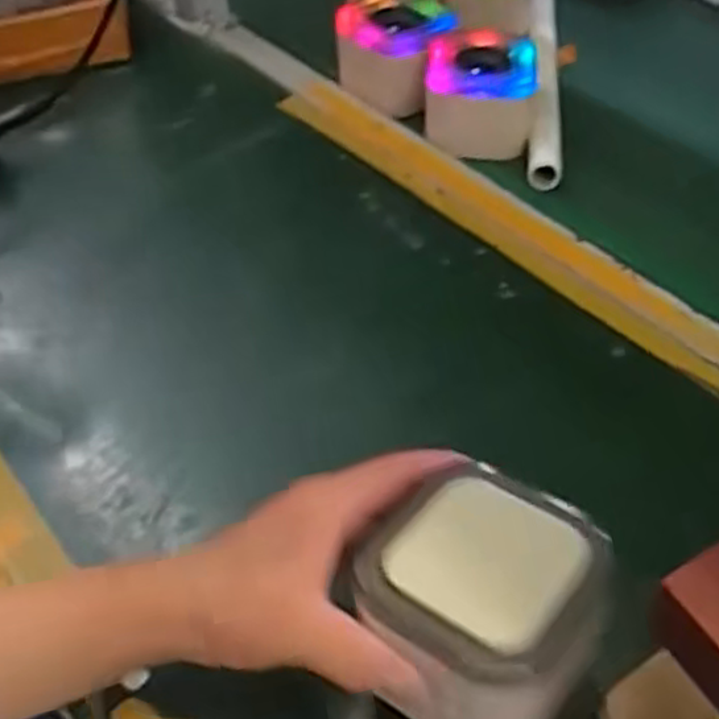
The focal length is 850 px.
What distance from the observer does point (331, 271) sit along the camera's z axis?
23.96 inches

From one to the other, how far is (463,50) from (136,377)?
0.387 meters

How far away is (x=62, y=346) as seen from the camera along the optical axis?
56.4 centimetres

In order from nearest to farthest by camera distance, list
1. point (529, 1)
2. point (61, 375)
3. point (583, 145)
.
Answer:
point (61, 375)
point (583, 145)
point (529, 1)

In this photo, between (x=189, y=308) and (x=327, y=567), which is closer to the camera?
(x=327, y=567)

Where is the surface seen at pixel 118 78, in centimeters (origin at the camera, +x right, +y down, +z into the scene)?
(-22.4, -26.3, 82.4)

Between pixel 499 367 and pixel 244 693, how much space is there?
0.840ft

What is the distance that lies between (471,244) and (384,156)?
0.133 metres

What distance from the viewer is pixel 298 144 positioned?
69.7 cm

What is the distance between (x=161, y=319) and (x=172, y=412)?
7.5 cm

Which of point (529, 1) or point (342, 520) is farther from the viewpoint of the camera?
point (529, 1)

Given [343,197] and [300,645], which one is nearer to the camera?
[300,645]

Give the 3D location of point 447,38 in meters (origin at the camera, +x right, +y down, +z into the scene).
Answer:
(0.075, -0.268, 0.711)

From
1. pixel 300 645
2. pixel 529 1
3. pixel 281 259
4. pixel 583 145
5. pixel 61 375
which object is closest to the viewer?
pixel 300 645

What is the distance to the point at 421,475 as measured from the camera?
369 mm

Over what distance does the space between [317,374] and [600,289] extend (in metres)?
0.205

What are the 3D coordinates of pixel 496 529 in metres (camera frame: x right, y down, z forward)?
(0.055, 0.068, 0.340)

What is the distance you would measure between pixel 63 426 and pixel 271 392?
124mm

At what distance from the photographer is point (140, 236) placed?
630 millimetres

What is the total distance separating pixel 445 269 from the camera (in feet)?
1.999

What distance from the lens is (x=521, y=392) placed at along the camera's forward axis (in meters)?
0.542

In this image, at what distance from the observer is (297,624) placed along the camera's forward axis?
0.339 metres

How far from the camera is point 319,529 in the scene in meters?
0.348
